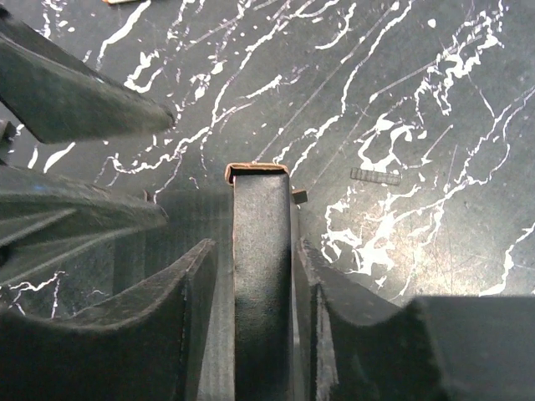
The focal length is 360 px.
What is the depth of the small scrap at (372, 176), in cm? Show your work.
True span ≈ 3.0 cm
Edges: (350, 173), (400, 180)
Span in the image = √((400 − 350)² + (180 − 173)²) = 50 px
Depth = focal length × true span / span in the image = 360 × 3.0 / 50 = 21.6 cm
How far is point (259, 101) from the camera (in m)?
0.250
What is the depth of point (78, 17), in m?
0.302
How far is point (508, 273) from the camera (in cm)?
19.8
